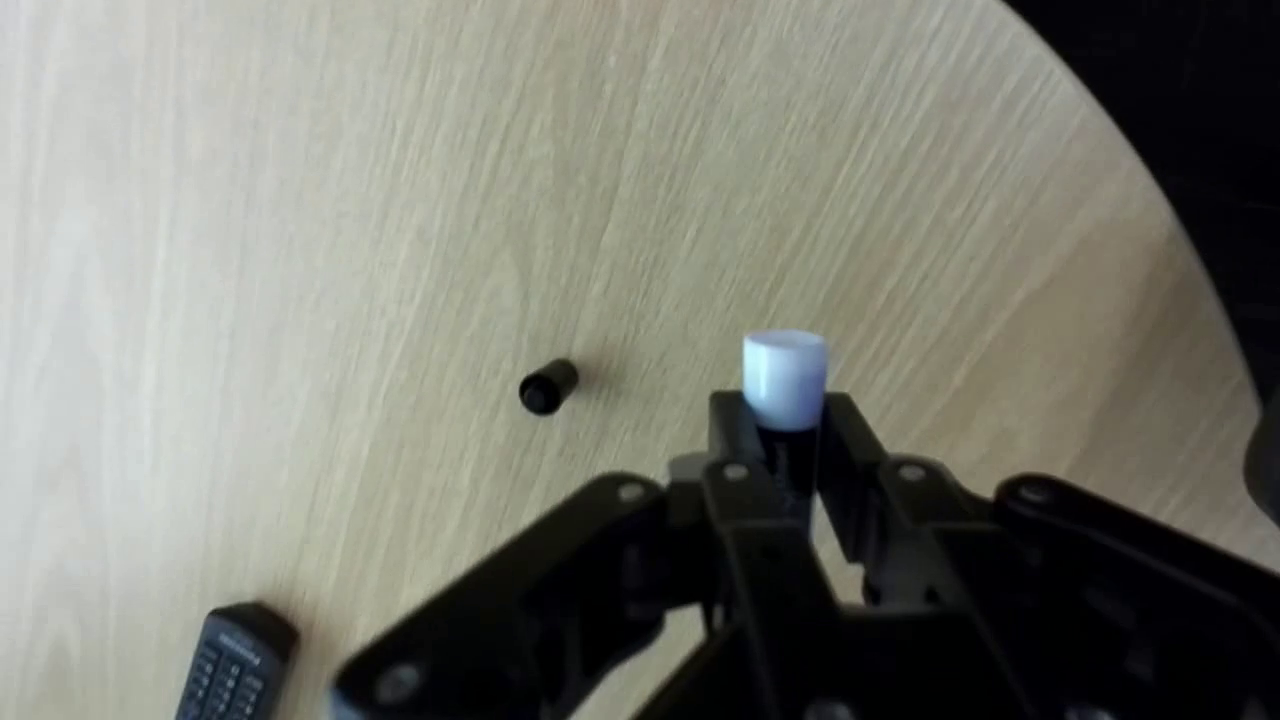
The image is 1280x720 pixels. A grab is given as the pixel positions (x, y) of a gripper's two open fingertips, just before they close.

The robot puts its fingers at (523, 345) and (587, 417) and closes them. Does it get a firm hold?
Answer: Yes

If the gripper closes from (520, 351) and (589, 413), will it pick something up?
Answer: Yes

